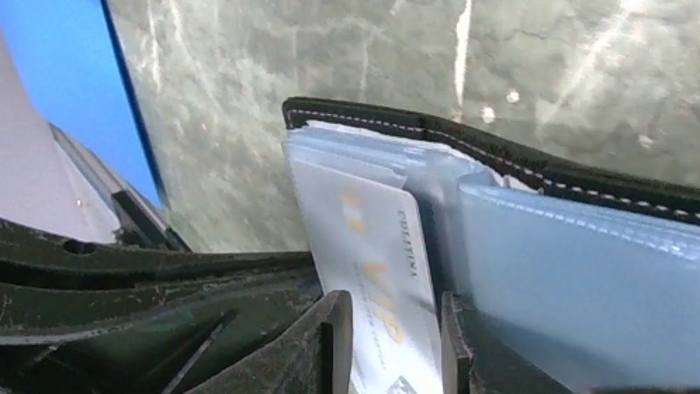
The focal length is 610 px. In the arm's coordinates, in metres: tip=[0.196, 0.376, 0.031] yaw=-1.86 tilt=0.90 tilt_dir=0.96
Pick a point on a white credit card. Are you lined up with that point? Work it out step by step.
White credit card: at (361, 215)
Going straight down, the gripper lands at: (415, 296)
Gap right in the image ≈ -0.019 m
Gap up in the image ≈ 0.015 m
Image right, in the arm's axes = (cos(yaw), sin(yaw)) = (cos(-1.86), sin(-1.86)) = (-0.285, -0.958)
Image up, in the arm's axes = (-sin(yaw), cos(yaw)) = (0.958, -0.285)
Move = gap right × image right + gap up × image up = -0.019 × (-0.285, -0.958) + 0.015 × (0.958, -0.285) = (0.020, 0.014) m
Target = tip + move = (0.196, 0.376) + (0.020, 0.014) = (0.216, 0.390) m
Distance to move = √(0.020² + 0.014²) = 0.024 m
Lined up (within 0.02 m)? 0.024 ≥ 0.02, so no
